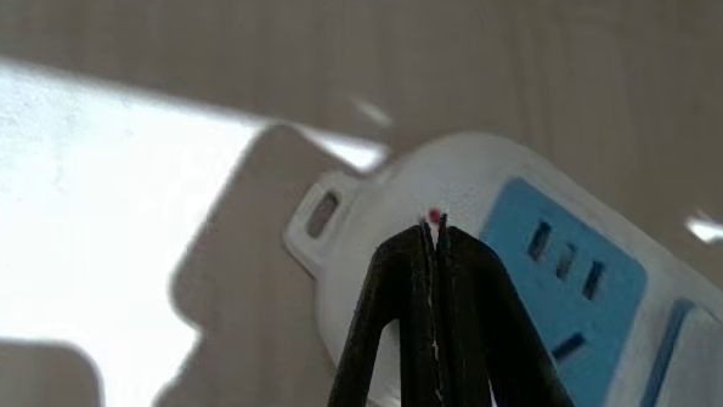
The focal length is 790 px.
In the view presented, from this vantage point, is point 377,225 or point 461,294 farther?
point 377,225

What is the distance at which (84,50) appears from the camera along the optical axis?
170mm

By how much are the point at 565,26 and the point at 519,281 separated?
0.330 ft

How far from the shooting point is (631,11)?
0.228 meters

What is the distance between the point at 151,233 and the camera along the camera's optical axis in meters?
0.162

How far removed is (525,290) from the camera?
0.474ft

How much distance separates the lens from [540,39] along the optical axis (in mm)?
216

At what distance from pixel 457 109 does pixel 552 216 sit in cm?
5.6

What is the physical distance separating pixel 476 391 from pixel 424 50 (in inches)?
4.96

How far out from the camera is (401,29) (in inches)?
7.98

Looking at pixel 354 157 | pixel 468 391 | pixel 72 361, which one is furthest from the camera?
pixel 354 157

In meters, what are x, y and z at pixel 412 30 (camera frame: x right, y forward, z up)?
(0.013, 0.204, 0.042)

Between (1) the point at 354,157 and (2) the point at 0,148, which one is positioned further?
(1) the point at 354,157

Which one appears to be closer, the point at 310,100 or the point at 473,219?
the point at 473,219

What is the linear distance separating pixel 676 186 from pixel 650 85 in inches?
1.15

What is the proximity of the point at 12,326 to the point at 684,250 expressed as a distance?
163 millimetres

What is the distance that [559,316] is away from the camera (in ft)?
0.476

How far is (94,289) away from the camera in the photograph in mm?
154

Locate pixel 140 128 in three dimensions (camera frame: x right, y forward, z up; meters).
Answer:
(-0.046, 0.169, 0.015)

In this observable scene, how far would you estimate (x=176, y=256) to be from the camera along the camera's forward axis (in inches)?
6.38

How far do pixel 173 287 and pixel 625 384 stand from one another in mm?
89

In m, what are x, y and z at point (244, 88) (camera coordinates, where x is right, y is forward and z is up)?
(-0.026, 0.182, 0.025)

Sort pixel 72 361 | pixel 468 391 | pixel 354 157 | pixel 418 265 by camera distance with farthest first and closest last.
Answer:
pixel 354 157 → pixel 72 361 → pixel 418 265 → pixel 468 391
